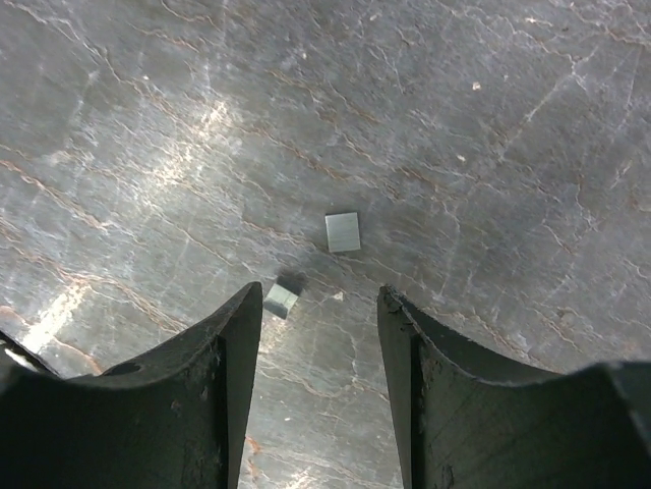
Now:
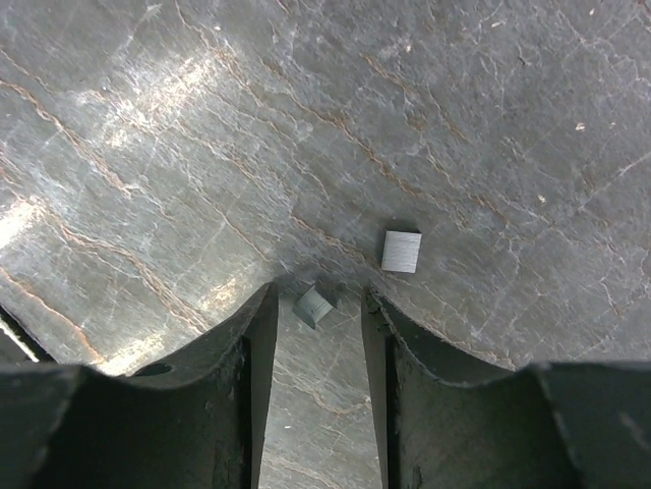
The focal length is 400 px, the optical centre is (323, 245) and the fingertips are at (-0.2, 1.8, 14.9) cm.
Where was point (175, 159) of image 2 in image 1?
[136, 193]
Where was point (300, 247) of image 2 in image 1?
[256, 247]
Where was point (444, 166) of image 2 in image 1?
[363, 148]
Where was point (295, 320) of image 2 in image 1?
[268, 315]
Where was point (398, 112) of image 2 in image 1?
[310, 111]
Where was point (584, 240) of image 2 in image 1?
[514, 188]
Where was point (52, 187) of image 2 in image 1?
[44, 238]
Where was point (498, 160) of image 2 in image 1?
[411, 132]
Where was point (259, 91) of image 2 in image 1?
[190, 120]
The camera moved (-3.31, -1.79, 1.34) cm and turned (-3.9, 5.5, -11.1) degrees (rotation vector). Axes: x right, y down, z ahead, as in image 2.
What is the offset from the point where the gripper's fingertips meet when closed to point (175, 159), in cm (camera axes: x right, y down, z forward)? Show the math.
Match in image 1: (136, 193)
Lens distortion: small
Corrected for the turn = (136, 193) rotated by (3.9, -5.5, 11.1) degrees = (101, 120)
Disparity in x = 101 - 175 = -74 px
Pixels from centre = 101 - 323 = -222 px
Depth = (focal length * move right - pixels from centre * move ahead) / disparity = (400 * (-3.31) - (-222) * 1.34) / (-74) = (-1324 - (-297.48)) / (-74) = -1026.52 / (-74) = 13.9 cm
Right of the camera = (x - centre x) * depth / focal length = (175 - 323) * 13.9 / 400 = -5.1 cm
Down from the camera = (y - centre y) * depth / focal length = (159 - 245) * 13.9 / 400 = -3.0 cm
From the fingertips = (right, down, depth) - fingertips = (-5.1, -3.0, 13.9) - (-0.2, 1.8, 14.9) = (-4.9, -4.8, -1.0) cm
Is that point where the fingertips would close? no
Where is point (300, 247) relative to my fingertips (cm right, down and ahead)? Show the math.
Match in image 1: (256, 247)
Lens distortion: small
Corrected for the turn = (256, 247) rotated by (3.9, -5.5, 11.1) degrees = (219, 203)
Disparity in x = 219 - 300 = -81 px
Pixels from centre = 219 - 323 = -104 px
Depth = (focal length * move right - pixels from centre * move ahead) / disparity = (400 * (-3.31) - (-104) * 1.34) / (-81) = (-1324 - (-139.36)) / (-81) = -1184.64 / (-81) = 14.6 cm
Right of the camera = (x - centre x) * depth / focal length = (300 - 323) * 14.6 / 400 = -0.8 cm
Down from the camera = (y - centre y) * depth / focal length = (247 - 245) * 14.6 / 400 = 0.1 cm
From the fingertips = (right, down, depth) - fingertips = (-0.8, 0.1, 14.6) - (-0.2, 1.8, 14.9) = (-0.6, -1.7, -0.3) cm
Is that point where the fingertips would close? maybe
